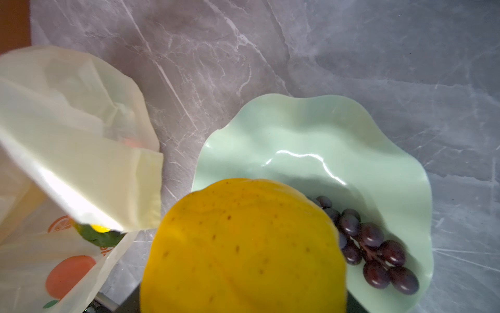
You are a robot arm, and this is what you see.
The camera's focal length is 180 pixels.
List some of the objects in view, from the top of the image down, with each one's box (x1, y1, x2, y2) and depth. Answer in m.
- light green plate: [192, 94, 433, 313], 0.187 m
- purple grape bunch: [314, 196, 419, 295], 0.151 m

